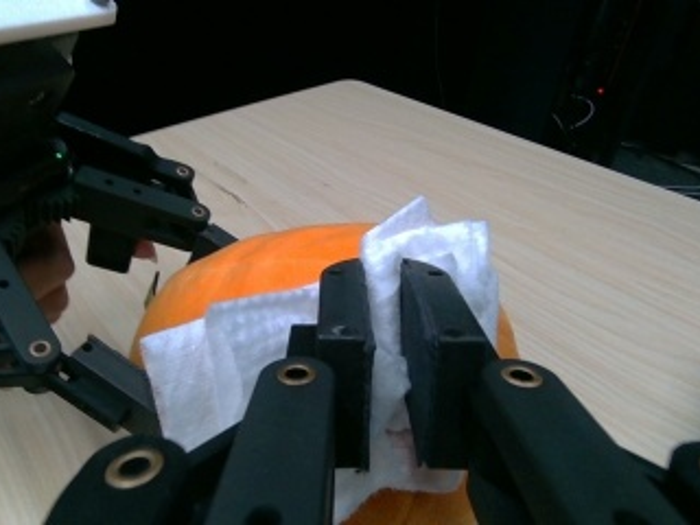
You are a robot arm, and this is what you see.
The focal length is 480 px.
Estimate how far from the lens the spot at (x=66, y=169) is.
The scene depth at the spot at (x=66, y=169) is 16.4 centimetres.
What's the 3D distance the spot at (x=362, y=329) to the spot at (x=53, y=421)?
The segment joining the spot at (x=362, y=329) and the spot at (x=53, y=421) has a length of 24.6 centimetres.
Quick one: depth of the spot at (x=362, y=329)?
The camera sees the spot at (x=362, y=329) at a depth of 7.5 centimetres.
